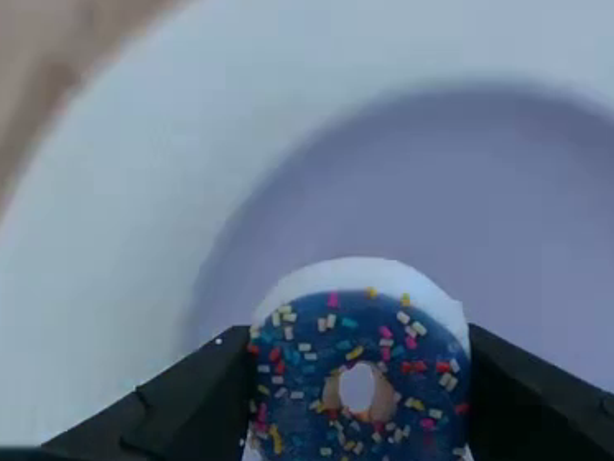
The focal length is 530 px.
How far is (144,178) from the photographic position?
17.4cm

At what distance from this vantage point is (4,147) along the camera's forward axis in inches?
6.84

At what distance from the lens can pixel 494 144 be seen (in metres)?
0.181

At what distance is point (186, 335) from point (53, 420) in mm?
55

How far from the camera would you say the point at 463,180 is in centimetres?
18.0

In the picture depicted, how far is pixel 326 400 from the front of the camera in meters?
0.090

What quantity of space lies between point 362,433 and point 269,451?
0.057 feet

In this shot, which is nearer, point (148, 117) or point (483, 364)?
point (483, 364)

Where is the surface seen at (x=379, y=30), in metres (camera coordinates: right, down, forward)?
(0.025, -0.069, 0.188)

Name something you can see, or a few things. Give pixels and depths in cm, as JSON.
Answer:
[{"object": "lavender plate", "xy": [601, 204], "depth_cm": 18.2}, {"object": "donut", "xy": [358, 405], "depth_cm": 9.3}]

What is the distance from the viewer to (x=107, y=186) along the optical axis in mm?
173

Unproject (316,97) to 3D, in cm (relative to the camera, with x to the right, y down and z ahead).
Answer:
(0.3, -4.4, 18.3)

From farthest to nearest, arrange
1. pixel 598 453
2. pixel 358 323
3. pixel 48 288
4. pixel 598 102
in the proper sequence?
1. pixel 598 102
2. pixel 48 288
3. pixel 358 323
4. pixel 598 453

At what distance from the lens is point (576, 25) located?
196mm

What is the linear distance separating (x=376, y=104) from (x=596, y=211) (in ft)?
0.276

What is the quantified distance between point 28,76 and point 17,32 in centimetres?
1.6

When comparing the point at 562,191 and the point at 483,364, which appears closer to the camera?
the point at 483,364

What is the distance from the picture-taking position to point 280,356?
0.298ft
